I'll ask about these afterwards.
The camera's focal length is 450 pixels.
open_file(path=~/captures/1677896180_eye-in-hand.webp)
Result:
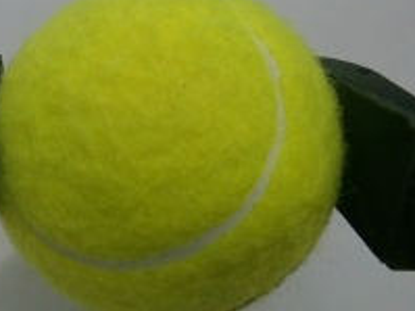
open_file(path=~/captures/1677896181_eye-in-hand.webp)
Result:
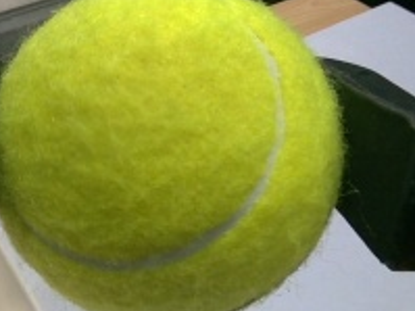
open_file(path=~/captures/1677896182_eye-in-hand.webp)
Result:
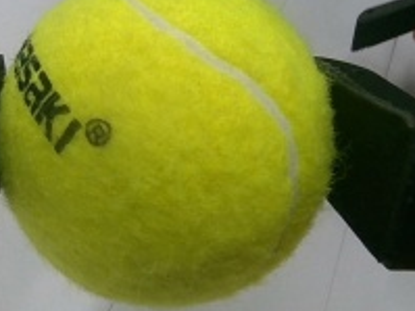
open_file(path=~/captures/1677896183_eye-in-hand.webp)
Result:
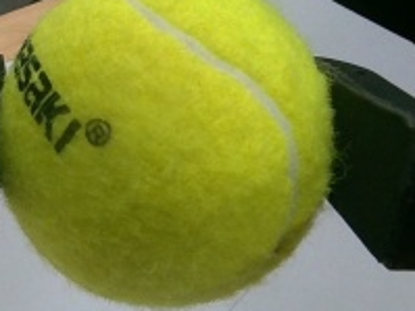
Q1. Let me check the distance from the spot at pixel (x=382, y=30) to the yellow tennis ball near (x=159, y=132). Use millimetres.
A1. 599

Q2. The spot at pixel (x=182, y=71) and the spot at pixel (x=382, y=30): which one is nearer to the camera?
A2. spot at pixel (x=182, y=71)

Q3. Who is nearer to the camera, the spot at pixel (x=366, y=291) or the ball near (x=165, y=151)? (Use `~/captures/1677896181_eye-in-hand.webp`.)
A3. ball near (x=165, y=151)

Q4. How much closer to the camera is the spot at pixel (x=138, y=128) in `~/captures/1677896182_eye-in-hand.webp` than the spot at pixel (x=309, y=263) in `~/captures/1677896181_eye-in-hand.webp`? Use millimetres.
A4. 301

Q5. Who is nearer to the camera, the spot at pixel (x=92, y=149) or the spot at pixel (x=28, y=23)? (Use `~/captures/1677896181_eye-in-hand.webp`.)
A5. spot at pixel (x=92, y=149)

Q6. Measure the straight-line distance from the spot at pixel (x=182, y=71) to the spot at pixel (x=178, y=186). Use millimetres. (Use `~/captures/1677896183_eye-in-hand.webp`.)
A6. 18

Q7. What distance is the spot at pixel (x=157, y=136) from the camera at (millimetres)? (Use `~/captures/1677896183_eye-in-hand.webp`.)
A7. 72

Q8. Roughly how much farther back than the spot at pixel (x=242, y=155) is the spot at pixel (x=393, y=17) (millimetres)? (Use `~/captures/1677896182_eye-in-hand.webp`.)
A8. 205

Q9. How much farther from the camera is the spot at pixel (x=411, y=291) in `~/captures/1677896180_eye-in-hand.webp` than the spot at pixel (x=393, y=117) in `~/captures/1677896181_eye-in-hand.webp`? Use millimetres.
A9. 85

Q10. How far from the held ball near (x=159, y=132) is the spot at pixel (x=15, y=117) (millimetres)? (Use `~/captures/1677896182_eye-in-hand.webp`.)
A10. 31

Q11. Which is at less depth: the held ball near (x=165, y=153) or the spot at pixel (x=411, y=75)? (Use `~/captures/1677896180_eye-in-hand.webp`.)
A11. held ball near (x=165, y=153)

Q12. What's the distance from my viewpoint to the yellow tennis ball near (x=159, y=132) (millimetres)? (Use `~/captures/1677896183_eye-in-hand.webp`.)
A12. 72

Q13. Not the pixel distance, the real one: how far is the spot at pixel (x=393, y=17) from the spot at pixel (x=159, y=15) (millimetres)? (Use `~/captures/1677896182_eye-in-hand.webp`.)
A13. 242

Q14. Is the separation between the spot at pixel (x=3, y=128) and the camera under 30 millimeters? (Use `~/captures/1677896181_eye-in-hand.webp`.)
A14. no

